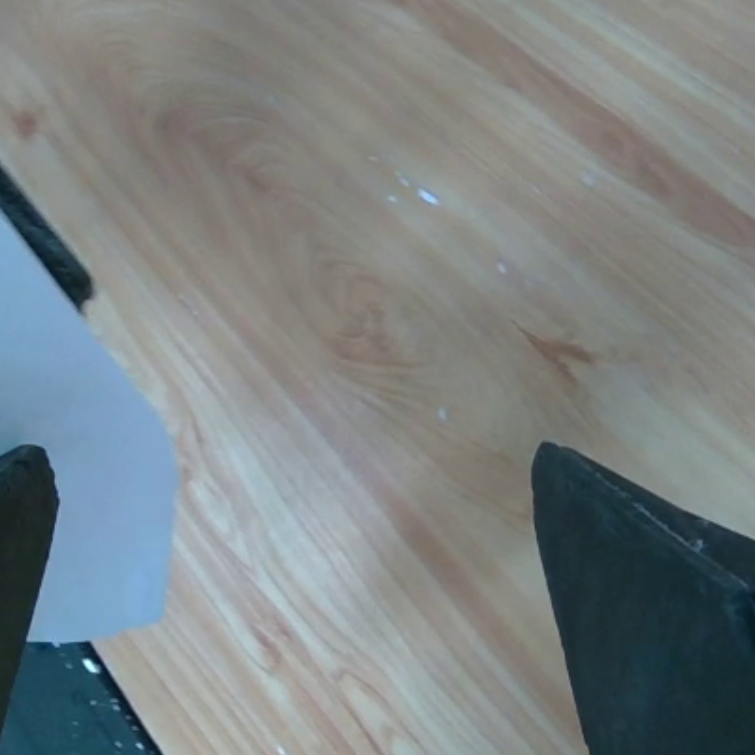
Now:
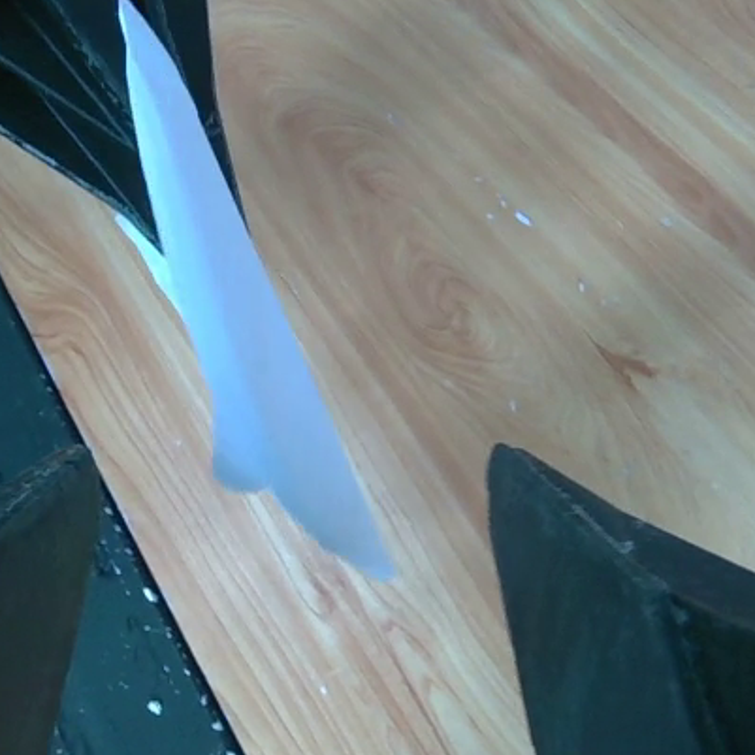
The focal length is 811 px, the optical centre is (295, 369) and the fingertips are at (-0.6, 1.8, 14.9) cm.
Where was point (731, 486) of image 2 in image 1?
[691, 479]
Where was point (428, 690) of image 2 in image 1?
[389, 740]
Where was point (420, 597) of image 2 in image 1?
[369, 640]
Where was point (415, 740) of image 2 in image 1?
out of view
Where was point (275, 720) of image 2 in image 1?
out of view
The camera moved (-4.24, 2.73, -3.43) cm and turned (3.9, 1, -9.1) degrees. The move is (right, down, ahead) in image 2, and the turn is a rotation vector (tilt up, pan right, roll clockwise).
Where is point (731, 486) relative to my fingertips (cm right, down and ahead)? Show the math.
Same point in image 1: (691, 479)
Lens distortion: small
Corrected for the turn = (691, 479) rotated by (-3.9, -1, 9.1) degrees = (652, 595)
Parallax in y = 595 - 486 = 109 px
Pixels from centre = 595 - 369 = 226 px
Depth = (focal length · move down - pixels from centre · move ahead) / parallax = (811 · 2.73 - 226 · (-3.43)) / 109 = (2214.03 - (-775.18)) / 109 = 2989.21 / 109 = 27.4 cm
Right of the camera = (x - centre x) · depth / focal length = (731 - 295) · 27.4 / 811 = 14.7 cm
Down from the camera = (y - centre y) · depth / focal length = (486 - 369) · 27.4 / 811 = 4.0 cm
From the fingertips = (right, down, depth) - fingertips = (14.7, 4.0, 27.4) - (-0.6, 1.8, 14.9) = (15.3, 2.2, 12.5) cm
Between the fingers? no
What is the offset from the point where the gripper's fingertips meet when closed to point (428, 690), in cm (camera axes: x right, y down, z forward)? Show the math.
Same point in image 1: (389, 740)
Lens distortion: small
Corrected for the turn = (389, 740) rotated by (-3.9, -1, 9.1) degrees = (311, 818)
Parallax in y = 818 - 690 = 128 px
Pixels from centre = 818 - 369 = 449 px
Depth = (focal length · move down - pixels from centre · move ahead) / parallax = (811 · 2.73 - 449 · (-3.43)) / 128 = (2214.03 - (-1540.07)) / 128 = 3754.1 / 128 = 29.3 cm
Right of the camera = (x - centre x) · depth / focal length = (428 - 295) · 29.3 / 811 = 4.8 cm
Down from the camera = (y - centre y) · depth / focal length = (690 - 369) · 29.3 / 811 = 11.6 cm
From the fingertips = (right, down, depth) - fingertips = (4.8, 11.6, 29.3) - (-0.6, 1.8, 14.9) = (5.4, 9.8, 14.4) cm
Between the fingers? no
